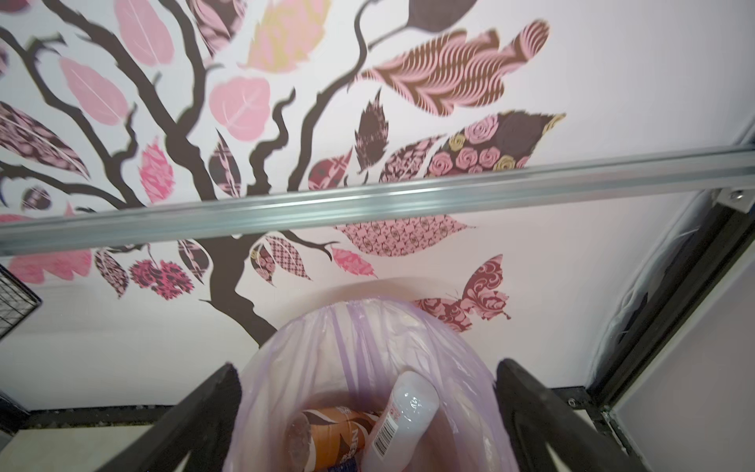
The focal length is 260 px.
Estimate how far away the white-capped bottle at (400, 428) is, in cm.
30.0
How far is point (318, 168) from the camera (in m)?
0.297
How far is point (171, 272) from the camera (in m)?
0.389
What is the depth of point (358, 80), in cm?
24.8
